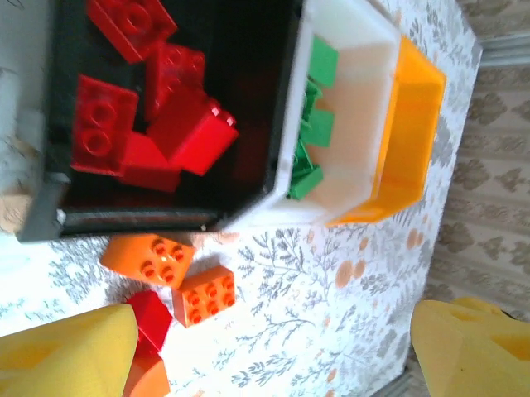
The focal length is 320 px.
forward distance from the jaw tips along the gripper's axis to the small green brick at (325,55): 22.8 centimetres
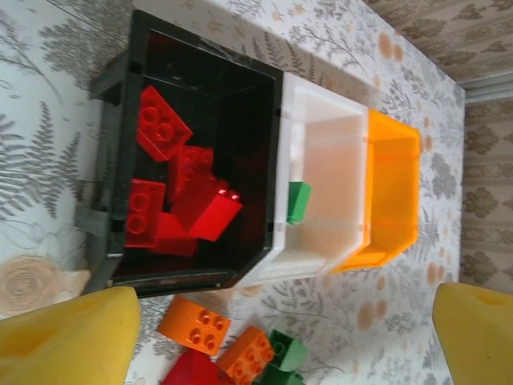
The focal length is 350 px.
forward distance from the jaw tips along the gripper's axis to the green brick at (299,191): 23.8 centimetres
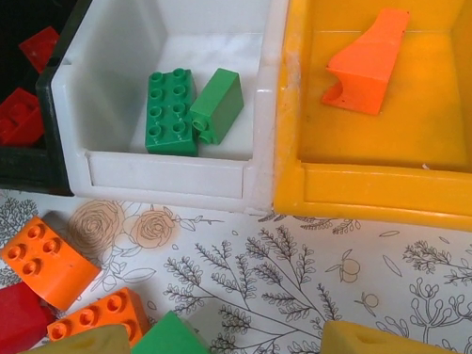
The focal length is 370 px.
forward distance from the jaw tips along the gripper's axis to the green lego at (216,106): 16.3 centimetres
